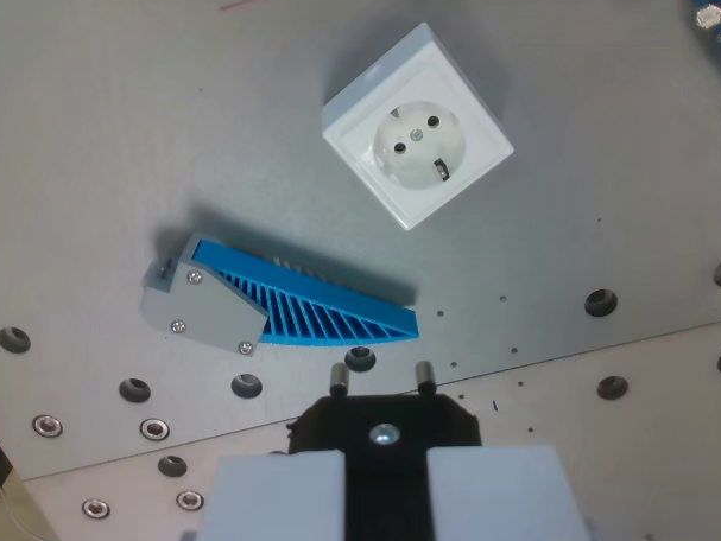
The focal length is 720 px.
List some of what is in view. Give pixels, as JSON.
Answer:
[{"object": "black plug", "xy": [383, 431]}]

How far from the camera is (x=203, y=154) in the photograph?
36.2 centimetres

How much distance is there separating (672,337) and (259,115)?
0.873ft

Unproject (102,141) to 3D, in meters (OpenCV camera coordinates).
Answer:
(-0.126, -0.063, 0.359)

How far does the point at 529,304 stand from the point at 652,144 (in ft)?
0.347

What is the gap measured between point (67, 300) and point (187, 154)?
4.37 inches

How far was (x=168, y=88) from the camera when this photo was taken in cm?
34.8

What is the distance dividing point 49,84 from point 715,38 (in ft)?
1.035

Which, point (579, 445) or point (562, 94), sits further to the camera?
point (579, 445)

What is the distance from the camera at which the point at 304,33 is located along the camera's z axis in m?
0.338

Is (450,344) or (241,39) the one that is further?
(450,344)

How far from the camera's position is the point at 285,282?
368 mm

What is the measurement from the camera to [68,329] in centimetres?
40.7

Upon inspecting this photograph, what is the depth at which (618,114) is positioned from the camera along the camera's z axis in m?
0.359

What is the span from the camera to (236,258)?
37.0 cm

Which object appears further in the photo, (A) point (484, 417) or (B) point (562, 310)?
(A) point (484, 417)

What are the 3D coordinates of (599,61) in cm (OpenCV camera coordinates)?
(11.4, -10.0, 34.7)

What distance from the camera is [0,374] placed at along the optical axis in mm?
420
